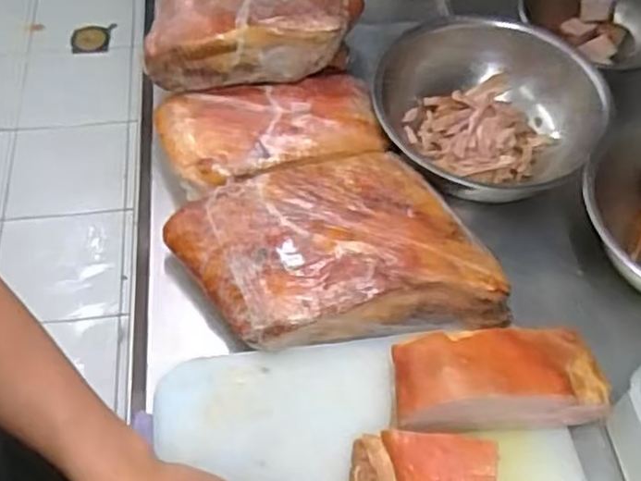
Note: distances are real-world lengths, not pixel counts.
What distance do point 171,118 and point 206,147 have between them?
2.38 inches

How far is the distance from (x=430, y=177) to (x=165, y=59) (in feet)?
0.988

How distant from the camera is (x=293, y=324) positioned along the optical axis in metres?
0.587

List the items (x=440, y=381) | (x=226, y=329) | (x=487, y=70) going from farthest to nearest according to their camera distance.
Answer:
(x=487, y=70) → (x=226, y=329) → (x=440, y=381)

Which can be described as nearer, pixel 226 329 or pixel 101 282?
pixel 226 329

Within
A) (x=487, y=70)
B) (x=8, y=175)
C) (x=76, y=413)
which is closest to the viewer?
(x=76, y=413)

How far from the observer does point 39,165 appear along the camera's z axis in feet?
6.464

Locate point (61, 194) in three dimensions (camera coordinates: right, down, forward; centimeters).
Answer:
(-74.9, -13.2, 198.8)

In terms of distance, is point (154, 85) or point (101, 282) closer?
point (154, 85)

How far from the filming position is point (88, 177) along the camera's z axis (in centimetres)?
195.2

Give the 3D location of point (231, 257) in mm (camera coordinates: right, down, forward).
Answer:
(-80, 15, 622)

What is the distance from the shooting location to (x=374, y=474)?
0.523 meters

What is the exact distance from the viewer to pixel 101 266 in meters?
1.655

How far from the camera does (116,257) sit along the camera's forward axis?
166.4 centimetres

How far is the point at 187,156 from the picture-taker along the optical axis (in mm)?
701

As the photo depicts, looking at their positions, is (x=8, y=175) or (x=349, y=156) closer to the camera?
(x=349, y=156)

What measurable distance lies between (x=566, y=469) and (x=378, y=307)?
0.664 feet

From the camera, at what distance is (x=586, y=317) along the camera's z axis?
69.9 cm

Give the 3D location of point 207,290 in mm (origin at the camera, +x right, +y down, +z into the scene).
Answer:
(-104, 46, 634)

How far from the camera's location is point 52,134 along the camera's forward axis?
193.3cm

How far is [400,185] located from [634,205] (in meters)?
0.259

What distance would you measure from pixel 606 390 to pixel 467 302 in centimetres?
13.2

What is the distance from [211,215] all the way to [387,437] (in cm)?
26.4
